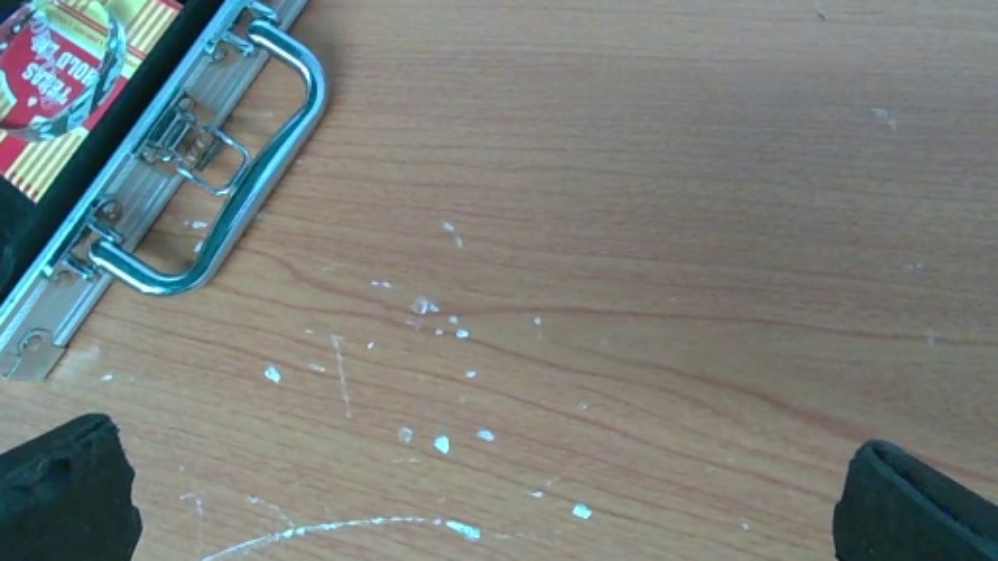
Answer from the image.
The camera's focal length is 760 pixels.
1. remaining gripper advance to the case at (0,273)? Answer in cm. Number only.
14.0
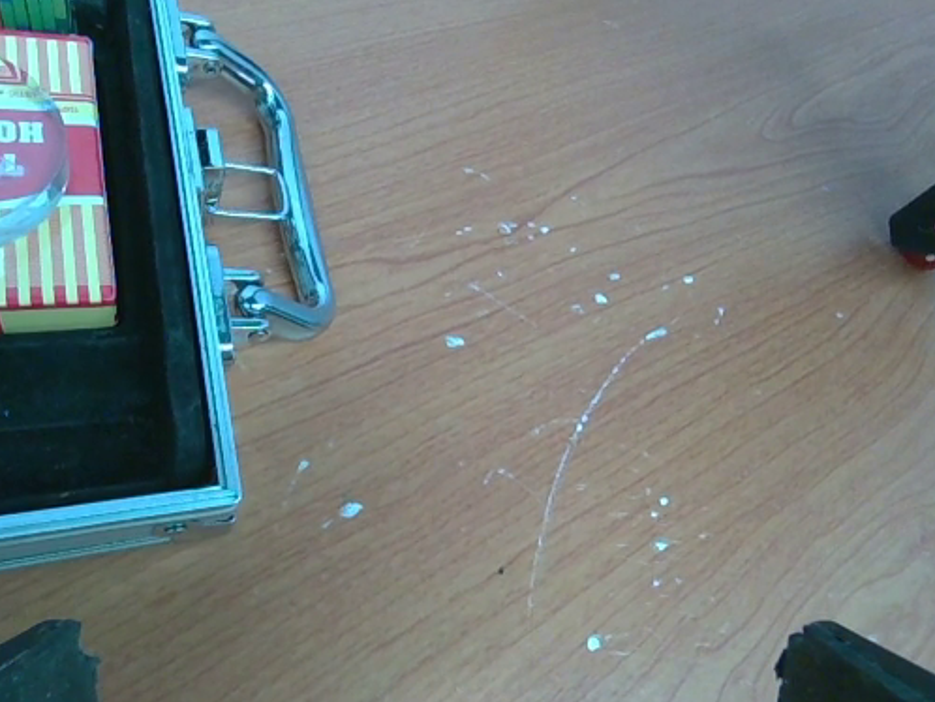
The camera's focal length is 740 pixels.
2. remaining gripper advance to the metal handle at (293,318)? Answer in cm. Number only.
12.0
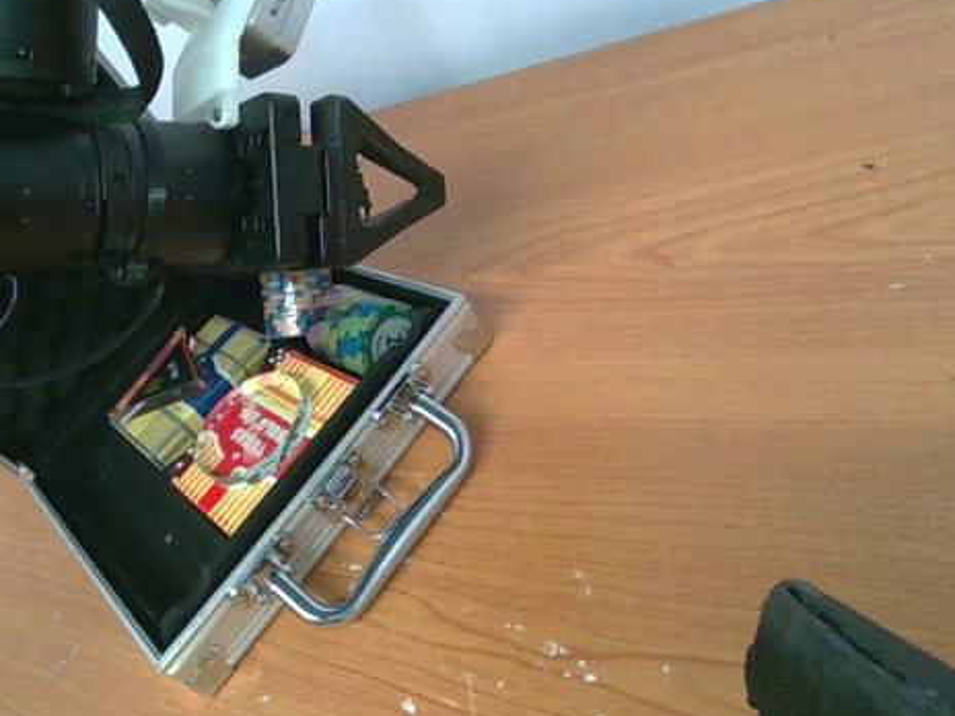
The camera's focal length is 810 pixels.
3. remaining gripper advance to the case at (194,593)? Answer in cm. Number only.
16.7
